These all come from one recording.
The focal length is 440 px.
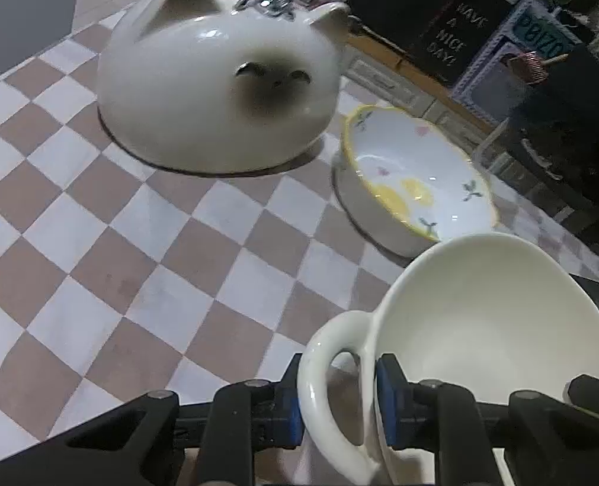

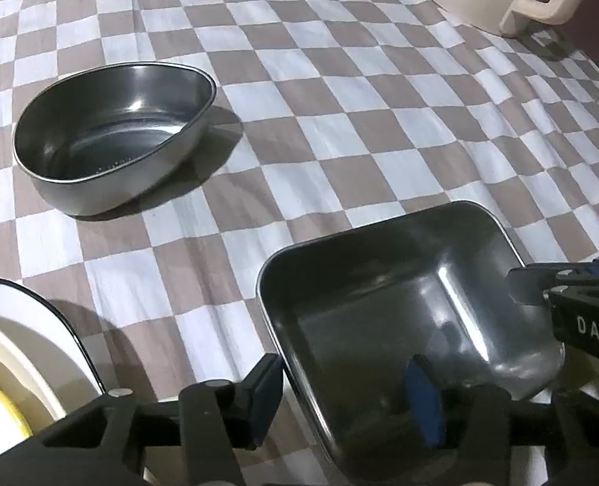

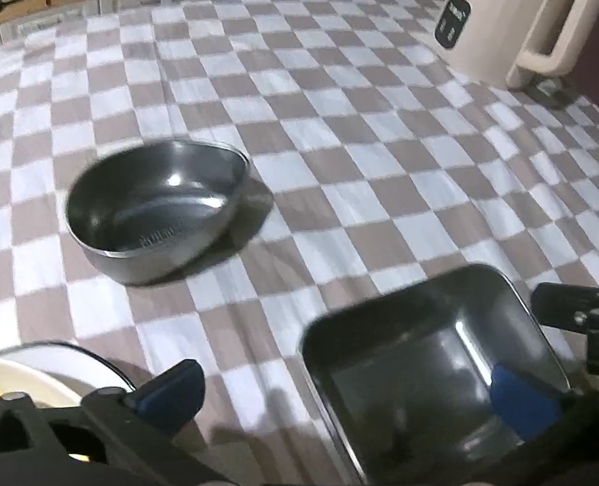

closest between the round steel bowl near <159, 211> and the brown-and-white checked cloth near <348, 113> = the round steel bowl
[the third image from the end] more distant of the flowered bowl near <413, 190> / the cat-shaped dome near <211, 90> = the flowered bowl
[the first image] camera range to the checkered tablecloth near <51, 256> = 0.216 m
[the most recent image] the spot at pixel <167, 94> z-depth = 0.363 m
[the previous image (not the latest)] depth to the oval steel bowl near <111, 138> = 0.245 m
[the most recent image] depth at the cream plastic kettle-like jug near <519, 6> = 0.377 m
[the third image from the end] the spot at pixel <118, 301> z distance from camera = 0.220 m
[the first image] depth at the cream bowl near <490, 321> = 0.208 m
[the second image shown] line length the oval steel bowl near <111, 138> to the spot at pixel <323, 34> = 0.203 m
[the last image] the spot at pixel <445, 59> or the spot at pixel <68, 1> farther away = the spot at pixel <68, 1>
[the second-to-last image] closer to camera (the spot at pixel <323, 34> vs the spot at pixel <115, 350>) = the spot at pixel <115, 350>
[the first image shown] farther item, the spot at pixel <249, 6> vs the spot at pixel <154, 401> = the spot at pixel <249, 6>
